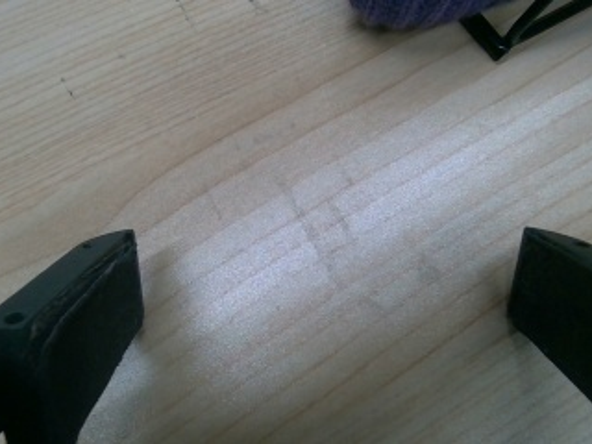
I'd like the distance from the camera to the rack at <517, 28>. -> 4.5 inches
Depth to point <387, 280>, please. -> 4.1 inches
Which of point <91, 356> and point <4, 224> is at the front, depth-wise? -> point <91, 356>
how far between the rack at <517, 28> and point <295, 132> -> 2.7 inches
